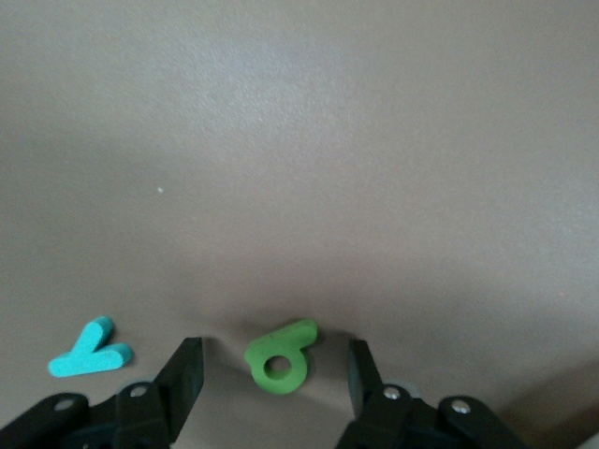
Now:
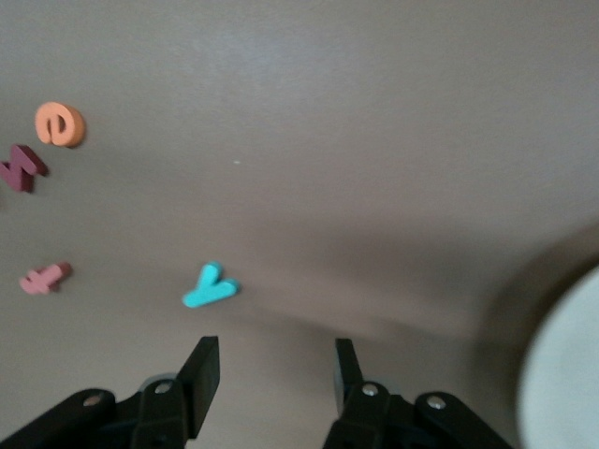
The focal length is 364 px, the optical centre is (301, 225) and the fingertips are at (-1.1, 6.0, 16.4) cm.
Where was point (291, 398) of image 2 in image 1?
out of view
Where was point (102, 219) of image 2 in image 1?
out of view
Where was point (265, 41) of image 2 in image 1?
[225, 42]
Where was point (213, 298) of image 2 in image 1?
[91, 368]
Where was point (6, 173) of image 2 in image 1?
out of view
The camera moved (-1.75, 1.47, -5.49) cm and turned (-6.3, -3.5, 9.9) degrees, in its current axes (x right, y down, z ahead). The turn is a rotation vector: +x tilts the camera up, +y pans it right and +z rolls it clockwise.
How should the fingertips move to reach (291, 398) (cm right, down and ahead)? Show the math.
Match in image 1: out of view, so can't triangulate
Estimated depth ≈ 24.0 cm
Right of the camera = (x - centre x) * depth / focal length = (291 - 301) * 24.0 / 364 = -0.7 cm
Down from the camera = (y - centre y) * depth / focal length = (398 - 225) * 24.0 / 364 = 11.4 cm
Offset = (right, down, depth) - fingertips = (-0.7, 11.4, 24.0) - (-1.1, 6.0, 16.4) = (0.4, 5.4, 7.6) cm
Would closing now pinch that exact spot? no
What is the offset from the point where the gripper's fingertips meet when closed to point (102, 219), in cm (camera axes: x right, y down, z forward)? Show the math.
Match in image 1: out of view, so can't triangulate
Estimated depth ≈ 23.5 cm
Right of the camera ≈ -13.0 cm
Down from the camera ≈ -0.4 cm
Offset = (right, down, depth) - fingertips = (-13.0, -0.4, 23.5) - (-1.1, 6.0, 16.4) = (-11.9, -6.4, 7.1) cm
Would closing now pinch that exact spot? no
